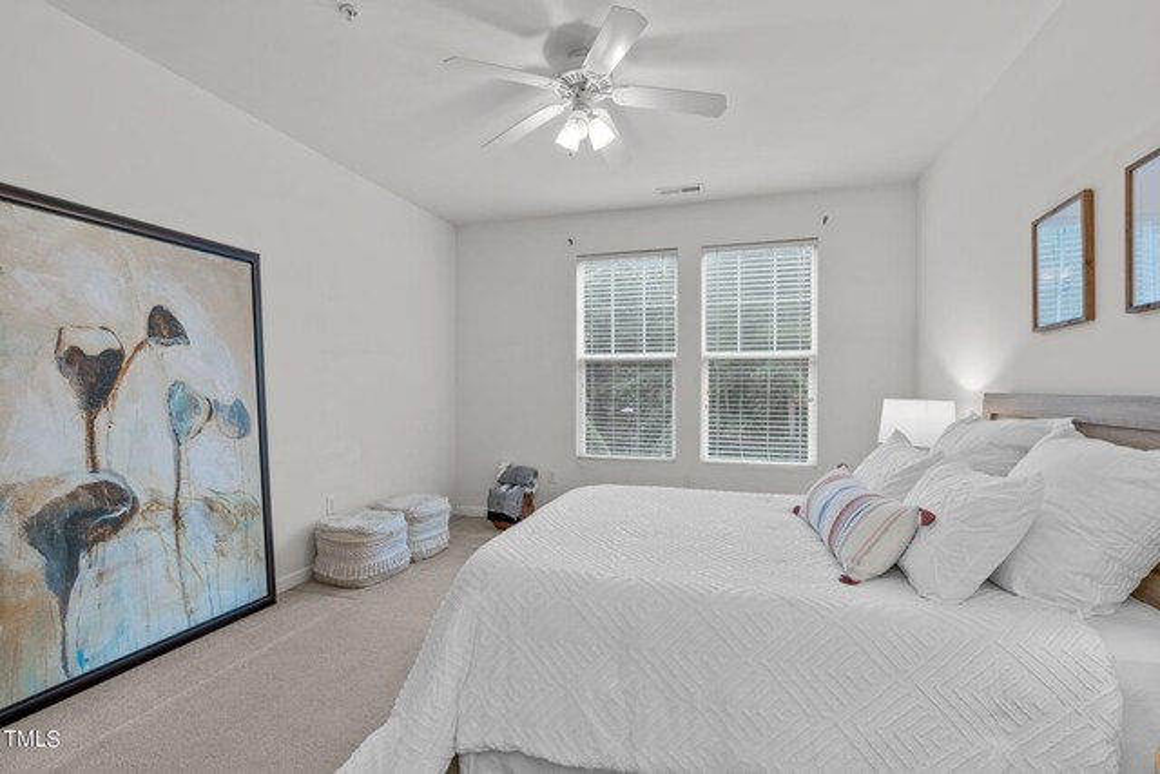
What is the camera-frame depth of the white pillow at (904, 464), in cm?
225.6
